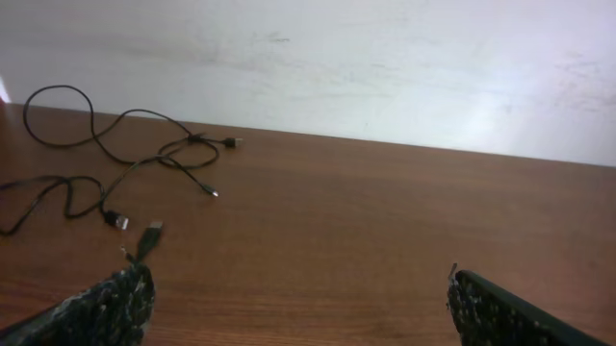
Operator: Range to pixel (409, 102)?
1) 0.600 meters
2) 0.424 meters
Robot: 1
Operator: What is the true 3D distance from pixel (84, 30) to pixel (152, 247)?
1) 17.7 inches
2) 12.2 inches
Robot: 1
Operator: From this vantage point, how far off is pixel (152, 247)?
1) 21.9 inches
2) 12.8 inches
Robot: 2
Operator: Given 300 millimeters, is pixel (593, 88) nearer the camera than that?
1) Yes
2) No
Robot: 2
